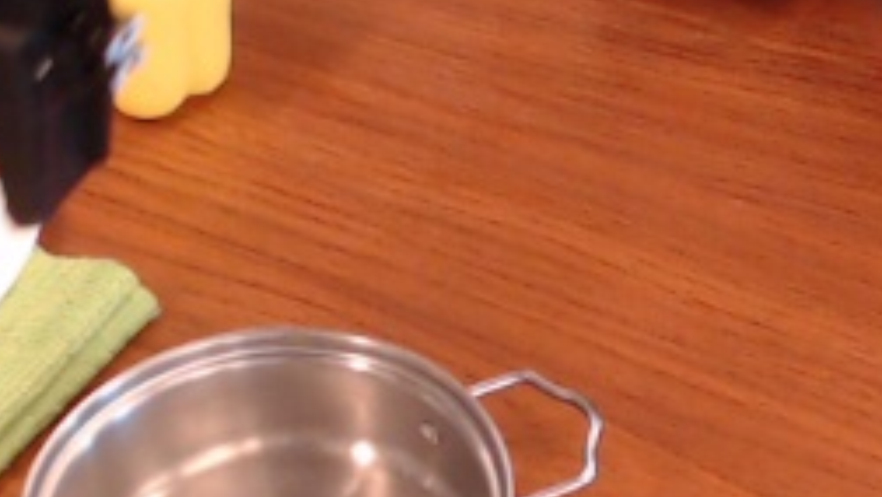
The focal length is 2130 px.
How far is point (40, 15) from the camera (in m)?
0.374
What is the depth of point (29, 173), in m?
0.397
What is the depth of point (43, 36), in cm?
37.4
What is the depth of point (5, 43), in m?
0.373
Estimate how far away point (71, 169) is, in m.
0.416
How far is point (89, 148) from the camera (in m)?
0.419
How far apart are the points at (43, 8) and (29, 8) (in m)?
0.003
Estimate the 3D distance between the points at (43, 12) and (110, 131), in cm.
4.4
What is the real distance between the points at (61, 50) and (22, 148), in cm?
2.2
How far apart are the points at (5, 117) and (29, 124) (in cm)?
0.5
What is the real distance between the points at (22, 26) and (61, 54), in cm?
1.0
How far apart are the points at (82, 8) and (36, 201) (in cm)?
4.4
